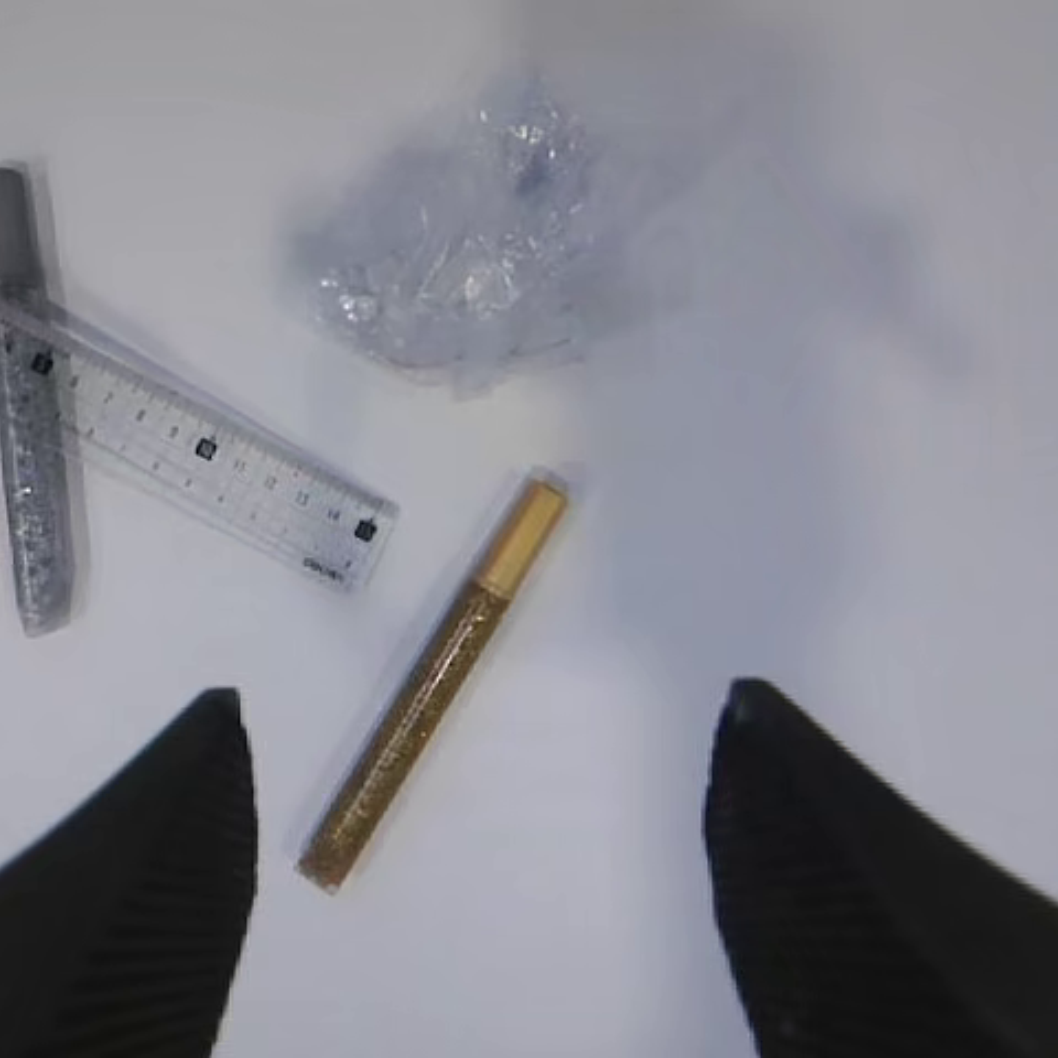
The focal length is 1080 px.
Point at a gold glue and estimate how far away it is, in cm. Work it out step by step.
Location: (430, 686)
Opposite edges: (313, 880), (554, 479)
Size in the image = √((554 - 313)² + (880 - 479)²) = 468 px
Real size ≈ 13.1 cm
Depth = focal length · real size / size in the image = 1080 · 13.1 / 468 = 30.2 cm
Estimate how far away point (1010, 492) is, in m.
0.29
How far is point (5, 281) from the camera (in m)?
0.30
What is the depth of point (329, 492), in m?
0.31
